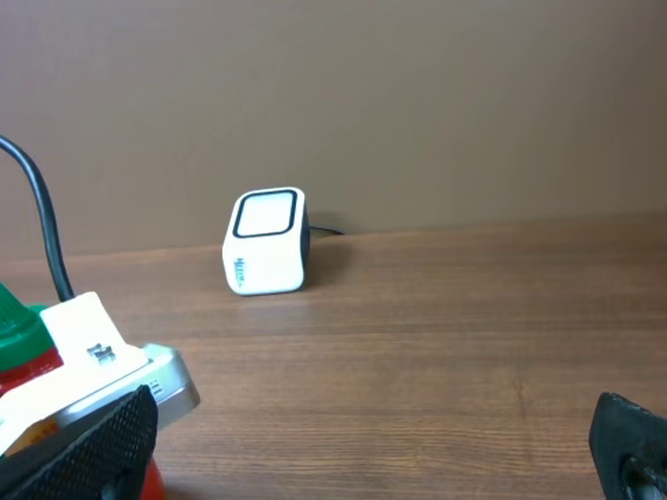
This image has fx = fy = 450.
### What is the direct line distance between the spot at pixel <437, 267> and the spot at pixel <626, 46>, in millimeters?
331 millimeters

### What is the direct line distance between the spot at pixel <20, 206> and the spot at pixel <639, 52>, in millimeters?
866 millimeters

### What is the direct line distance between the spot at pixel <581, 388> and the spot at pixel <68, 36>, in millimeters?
689 millimeters

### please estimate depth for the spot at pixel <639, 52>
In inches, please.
18.9 inches

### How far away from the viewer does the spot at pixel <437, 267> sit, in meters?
0.520 meters

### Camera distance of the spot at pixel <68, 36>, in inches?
23.2 inches

